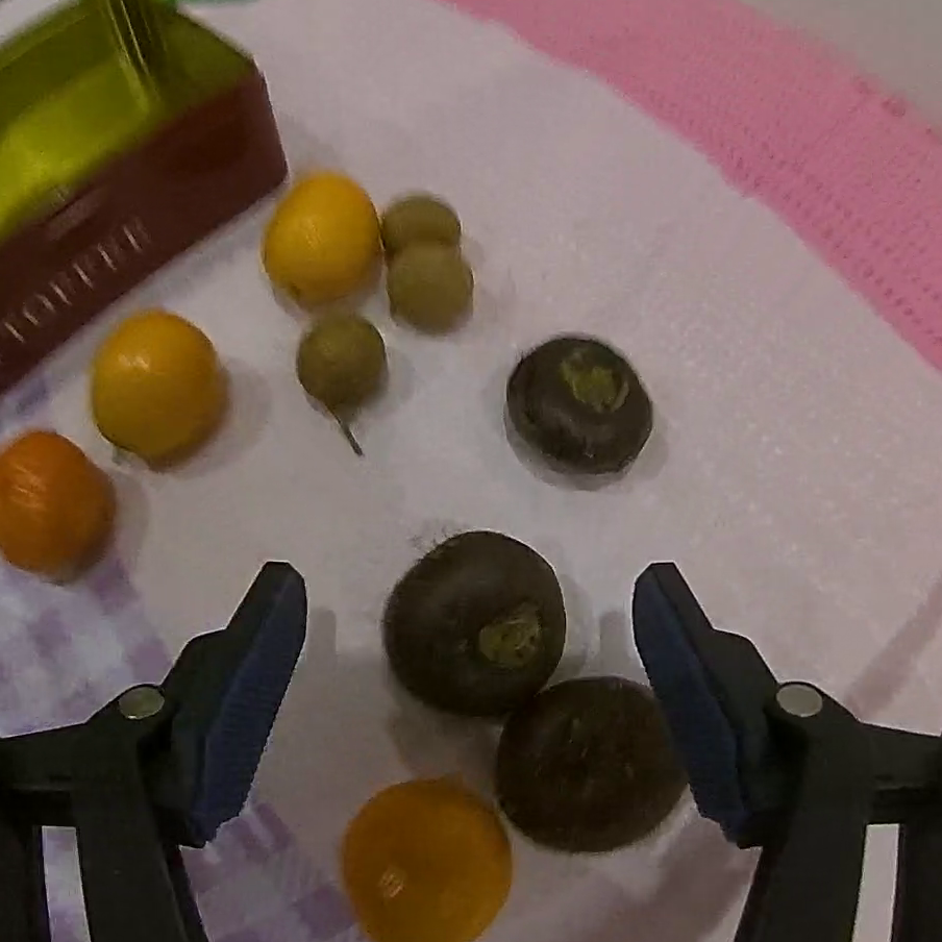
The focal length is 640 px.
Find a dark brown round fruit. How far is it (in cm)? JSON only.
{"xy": [475, 620], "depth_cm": 12.3}
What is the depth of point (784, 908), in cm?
4.2
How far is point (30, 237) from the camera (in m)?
0.155
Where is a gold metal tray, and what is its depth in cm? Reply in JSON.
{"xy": [18, 131], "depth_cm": 25.2}
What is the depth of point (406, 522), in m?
0.164
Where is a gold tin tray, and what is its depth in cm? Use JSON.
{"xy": [122, 107], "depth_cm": 25.1}
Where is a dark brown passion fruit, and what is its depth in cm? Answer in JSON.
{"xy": [579, 403], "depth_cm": 15.7}
